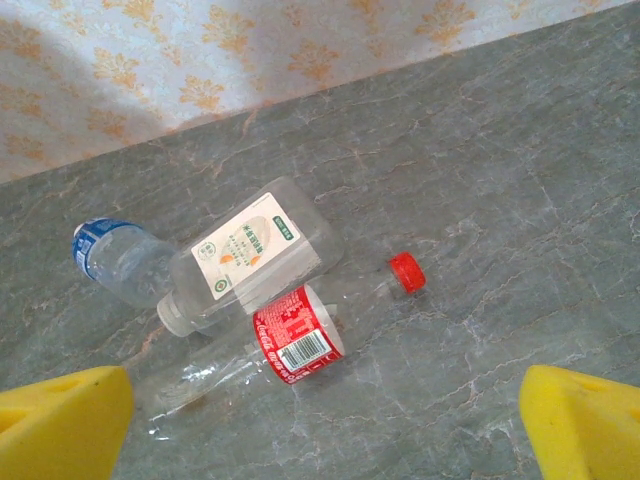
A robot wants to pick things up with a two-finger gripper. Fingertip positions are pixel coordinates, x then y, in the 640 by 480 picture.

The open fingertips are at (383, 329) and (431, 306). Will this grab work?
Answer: No

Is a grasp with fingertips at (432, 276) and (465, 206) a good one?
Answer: No

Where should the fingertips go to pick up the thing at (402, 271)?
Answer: [[388, 295], [432, 270]]

